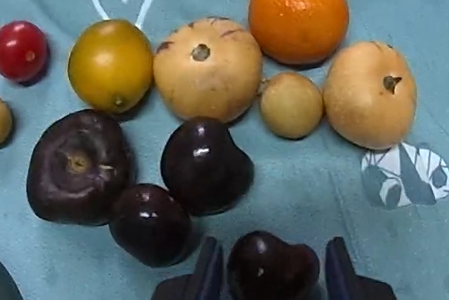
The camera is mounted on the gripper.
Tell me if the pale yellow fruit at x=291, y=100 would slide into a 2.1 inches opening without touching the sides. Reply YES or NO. YES
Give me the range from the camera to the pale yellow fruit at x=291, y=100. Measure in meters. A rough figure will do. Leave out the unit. 0.15
